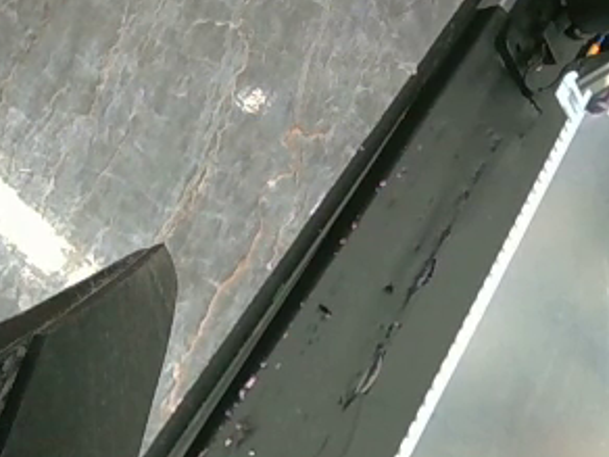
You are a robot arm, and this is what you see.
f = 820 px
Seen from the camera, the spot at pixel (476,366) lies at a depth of 0.530 metres.
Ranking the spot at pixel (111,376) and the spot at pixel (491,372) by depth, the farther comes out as the spot at pixel (491,372).
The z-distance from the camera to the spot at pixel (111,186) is 0.353 metres.
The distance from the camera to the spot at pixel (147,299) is 0.140 metres.
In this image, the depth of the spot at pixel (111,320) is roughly 0.124 metres.
